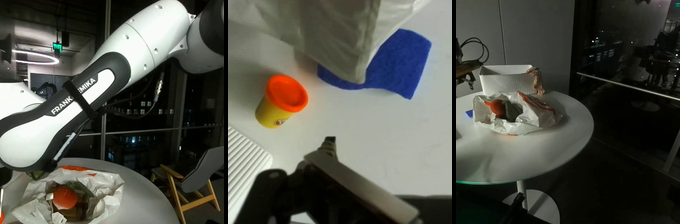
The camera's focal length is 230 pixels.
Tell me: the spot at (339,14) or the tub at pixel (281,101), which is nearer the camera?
The spot at (339,14).

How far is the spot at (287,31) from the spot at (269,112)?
11.7 centimeters.

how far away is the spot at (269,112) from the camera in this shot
26.6 centimeters.

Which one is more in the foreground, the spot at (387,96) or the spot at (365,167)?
The spot at (387,96).

